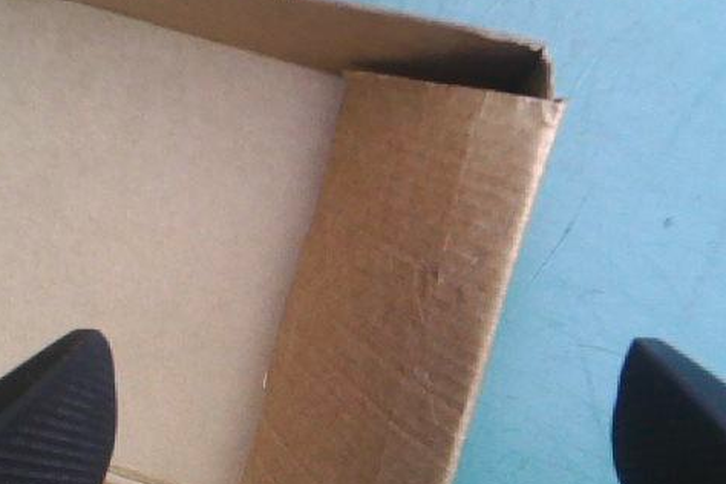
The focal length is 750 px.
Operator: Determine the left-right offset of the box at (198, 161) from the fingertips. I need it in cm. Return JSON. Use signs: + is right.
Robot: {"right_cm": -6.5}
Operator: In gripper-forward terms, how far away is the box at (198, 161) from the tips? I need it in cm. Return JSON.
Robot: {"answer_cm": 17.9}
